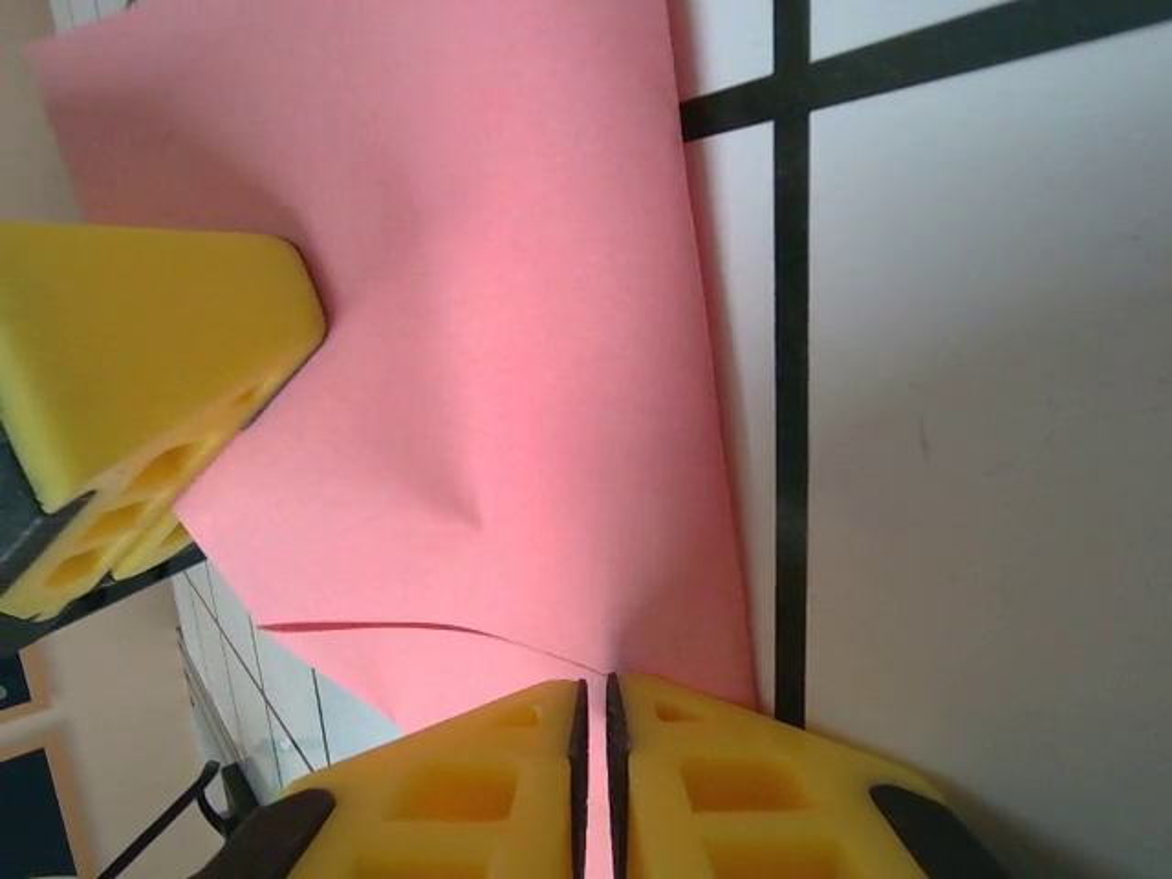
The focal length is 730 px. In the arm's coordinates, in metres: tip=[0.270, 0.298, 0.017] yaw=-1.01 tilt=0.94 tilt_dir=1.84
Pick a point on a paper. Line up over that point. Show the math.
Paper: at (489, 462)
Going straight down, the gripper lands at: (651, 690)
Gap right in the picture: about -0.021 m
Gap up in the picture: about 0.030 m
Picture right, in the arm's axes = (cos(yaw), sin(yaw)) = (cos(-1.01), sin(-1.01)) = (0.532, -0.847)
Picture up, in the arm's axes = (-sin(yaw), cos(yaw)) = (0.847, 0.532)
Move = gap right * picture right + gap up * picture up = -0.021 * (0.532, -0.847) + 0.030 * (0.847, 0.532) = (0.014, 0.034) m
New position = tip + move = (0.270, 0.298) + (0.014, 0.034) = (0.284, 0.332) m
Length of the move = sqrt(0.014^2 + 0.034^2) = 0.037 m
Lined up already (within 0.02 m)? 0.037 >= 0.02, so no
